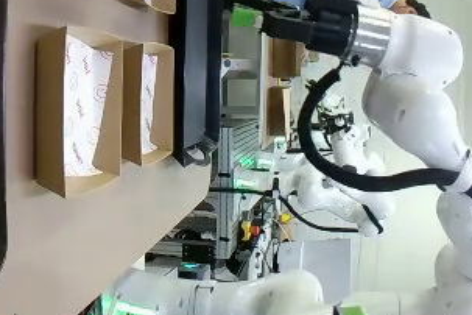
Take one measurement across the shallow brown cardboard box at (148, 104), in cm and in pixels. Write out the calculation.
Real size ≈ 15.3 cm
Edges: (148, 44), (148, 164)
Size in pixels = 164 - 44 = 120 px
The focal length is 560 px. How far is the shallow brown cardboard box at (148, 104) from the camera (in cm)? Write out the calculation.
Distance from the camera = focal length * real size / size in pixels = 560 * 15.3 / 120 = 71.4 cm
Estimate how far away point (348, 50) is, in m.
0.75
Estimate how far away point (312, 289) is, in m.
1.05
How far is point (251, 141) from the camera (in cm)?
300.9
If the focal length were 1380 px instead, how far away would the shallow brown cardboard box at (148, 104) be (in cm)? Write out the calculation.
Distance from the camera = focal length * real size / size in pixels = 1380 * 15.3 / 120 = 175.9 cm
